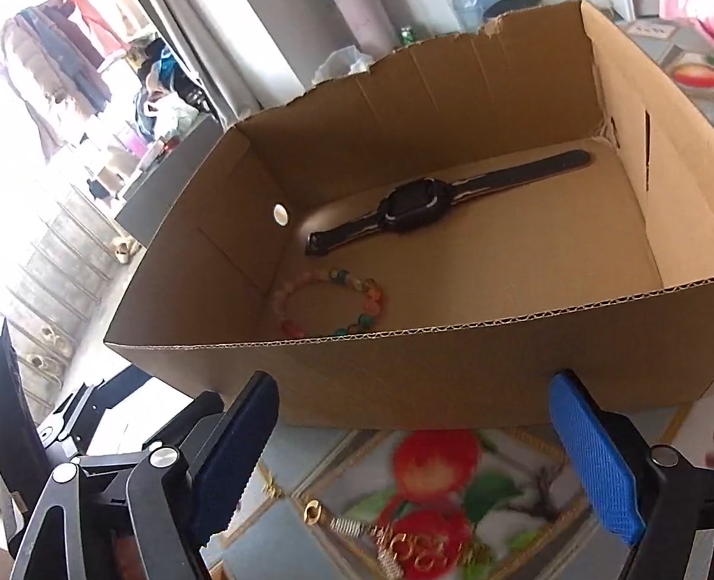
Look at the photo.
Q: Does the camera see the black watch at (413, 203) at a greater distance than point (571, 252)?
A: yes
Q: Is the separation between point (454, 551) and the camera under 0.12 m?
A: no
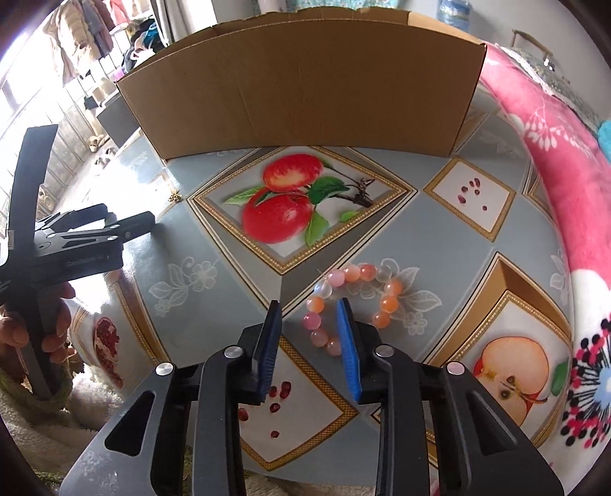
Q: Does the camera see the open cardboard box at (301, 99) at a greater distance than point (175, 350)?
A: yes
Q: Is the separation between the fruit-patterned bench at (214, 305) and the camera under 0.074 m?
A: no
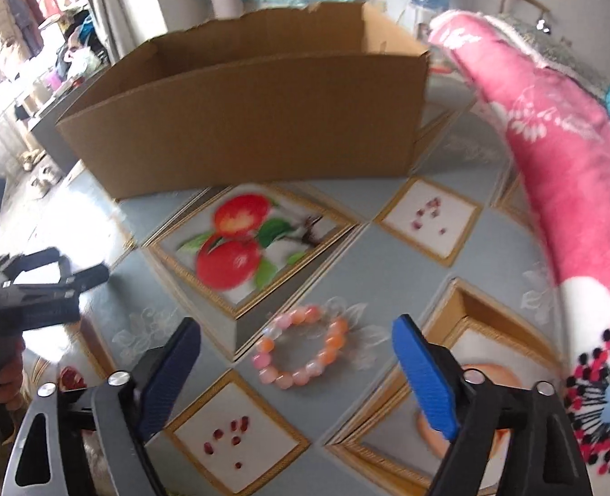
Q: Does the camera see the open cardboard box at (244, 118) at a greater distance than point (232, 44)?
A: no
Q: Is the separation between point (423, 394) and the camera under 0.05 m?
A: no
